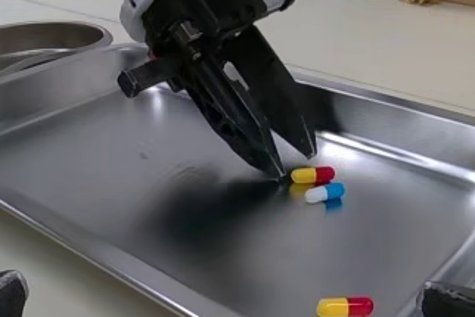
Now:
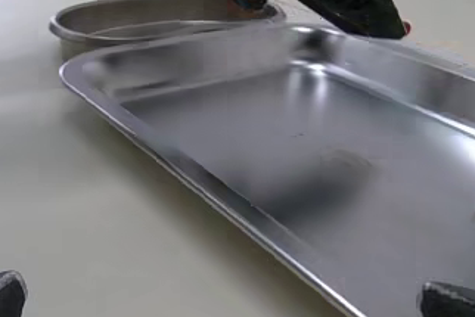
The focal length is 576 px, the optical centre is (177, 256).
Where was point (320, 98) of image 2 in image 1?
[158, 114]
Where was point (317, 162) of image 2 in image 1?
[163, 181]
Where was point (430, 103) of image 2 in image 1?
hidden
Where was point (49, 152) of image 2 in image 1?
out of view
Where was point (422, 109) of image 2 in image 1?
hidden
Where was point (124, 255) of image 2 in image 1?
out of view
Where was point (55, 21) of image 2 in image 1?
out of view
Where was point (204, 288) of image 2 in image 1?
out of view
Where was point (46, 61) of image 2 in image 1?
out of view
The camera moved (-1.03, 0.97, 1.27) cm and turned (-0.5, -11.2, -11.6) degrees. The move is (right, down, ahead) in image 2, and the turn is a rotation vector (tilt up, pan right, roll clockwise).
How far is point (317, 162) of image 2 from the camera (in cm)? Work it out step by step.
Same point in image 1: (163, 181)
Lens distortion: small
Without the rotation = (163, 181) rotated by (0.5, 11.2, 11.6) degrees = (292, 185)
Shift in x = 292 − 317 = -25 px
Pixels from centre = 292 − 177 = 115 px
Depth = (focal length × move right − pixels from centre × move ahead) / shift = (576 × (-1.03) − 115 × 1.27) / (-25) = (-593.28 − 146.05) / (-25) = -739.33 / (-25) = 29.6 cm
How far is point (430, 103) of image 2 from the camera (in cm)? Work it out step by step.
Same point in image 1: hidden, so can't triangulate
Depth ≈ 34.5 cm
